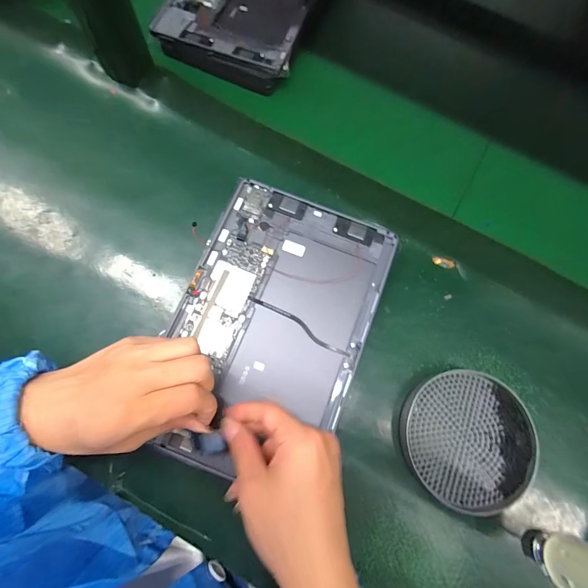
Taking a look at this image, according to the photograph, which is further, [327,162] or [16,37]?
[16,37]

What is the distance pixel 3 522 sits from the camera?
219mm

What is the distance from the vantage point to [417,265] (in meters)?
0.331

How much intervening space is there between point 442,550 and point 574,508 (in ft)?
0.402

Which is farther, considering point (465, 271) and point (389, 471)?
point (465, 271)

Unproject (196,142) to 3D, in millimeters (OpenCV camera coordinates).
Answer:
(-112, -174, 362)

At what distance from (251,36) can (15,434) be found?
1.500 ft

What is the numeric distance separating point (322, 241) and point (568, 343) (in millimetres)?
268

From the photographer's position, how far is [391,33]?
0.541 meters

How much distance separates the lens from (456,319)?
32.1 cm

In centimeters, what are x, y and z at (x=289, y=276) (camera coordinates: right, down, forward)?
(-0.5, -1.7, 30.3)

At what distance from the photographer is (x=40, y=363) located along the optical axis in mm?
230

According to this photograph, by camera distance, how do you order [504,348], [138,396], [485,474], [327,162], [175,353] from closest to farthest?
[138,396] < [175,353] < [485,474] < [504,348] < [327,162]

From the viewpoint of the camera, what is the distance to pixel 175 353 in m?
0.218

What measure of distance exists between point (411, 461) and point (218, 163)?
14.13 inches

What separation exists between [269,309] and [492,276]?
0.238 metres

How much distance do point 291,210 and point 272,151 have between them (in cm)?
9.2

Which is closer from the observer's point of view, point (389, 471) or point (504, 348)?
point (389, 471)

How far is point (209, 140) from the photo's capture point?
364 millimetres

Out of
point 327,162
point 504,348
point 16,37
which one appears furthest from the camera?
point 16,37

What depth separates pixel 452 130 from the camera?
0.385 metres

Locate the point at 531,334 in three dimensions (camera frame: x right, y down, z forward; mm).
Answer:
(241, 41, 321)

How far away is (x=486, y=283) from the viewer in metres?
0.331
